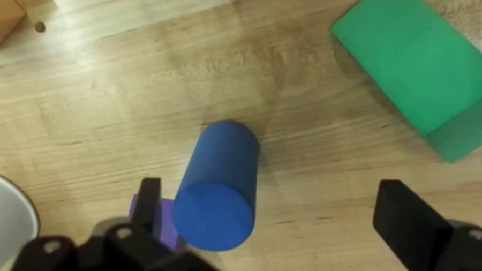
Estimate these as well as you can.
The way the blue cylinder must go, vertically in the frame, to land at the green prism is up.
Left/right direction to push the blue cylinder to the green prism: right.
